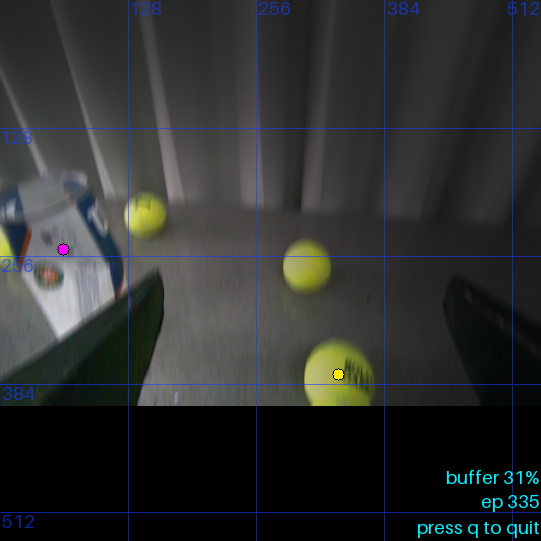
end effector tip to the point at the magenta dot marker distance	0.25 meters.
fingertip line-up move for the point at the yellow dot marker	0.05 meters right, 0.21 meters down.
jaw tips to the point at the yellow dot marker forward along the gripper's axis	0.11 meters.
